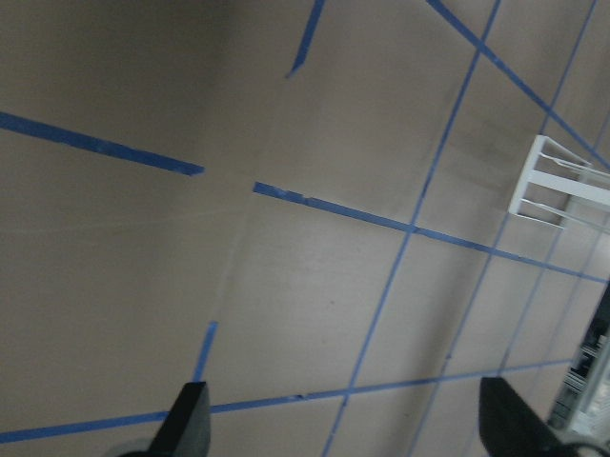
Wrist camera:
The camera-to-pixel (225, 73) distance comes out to 35.0 centimetres.
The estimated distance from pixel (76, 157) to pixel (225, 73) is 12.8 centimetres.
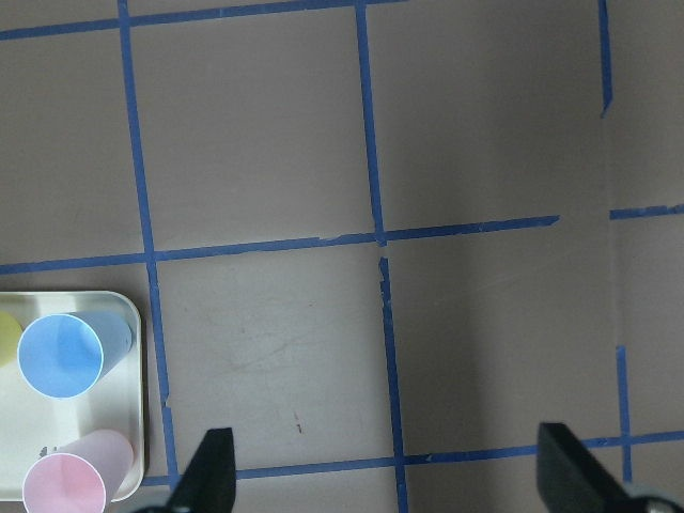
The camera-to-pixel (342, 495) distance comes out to 52.6 centimetres.
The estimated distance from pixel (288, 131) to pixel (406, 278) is 19.3 centimetres.
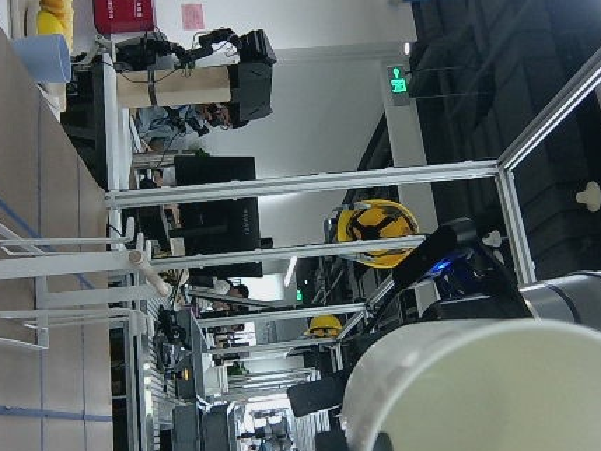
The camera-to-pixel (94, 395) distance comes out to 115.7 centimetres.
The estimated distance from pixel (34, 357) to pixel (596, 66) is 98.7 centimetres.
